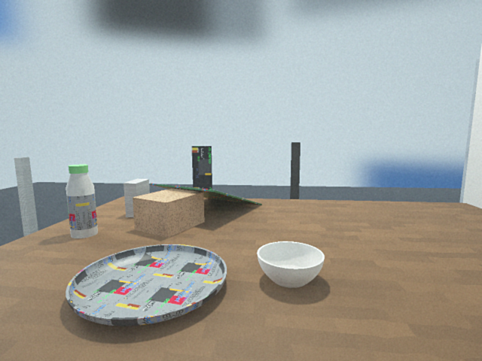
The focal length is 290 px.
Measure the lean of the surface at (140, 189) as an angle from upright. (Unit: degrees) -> 0
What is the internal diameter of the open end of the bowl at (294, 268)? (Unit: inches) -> 3
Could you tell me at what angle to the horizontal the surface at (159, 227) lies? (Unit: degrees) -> 90
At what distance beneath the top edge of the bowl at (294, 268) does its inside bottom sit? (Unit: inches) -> 1
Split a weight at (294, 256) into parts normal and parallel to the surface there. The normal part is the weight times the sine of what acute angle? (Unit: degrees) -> 30
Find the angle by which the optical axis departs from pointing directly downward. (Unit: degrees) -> 81
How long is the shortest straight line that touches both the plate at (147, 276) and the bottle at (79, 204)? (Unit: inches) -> 6
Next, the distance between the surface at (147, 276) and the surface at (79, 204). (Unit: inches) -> 9
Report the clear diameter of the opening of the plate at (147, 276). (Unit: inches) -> 7
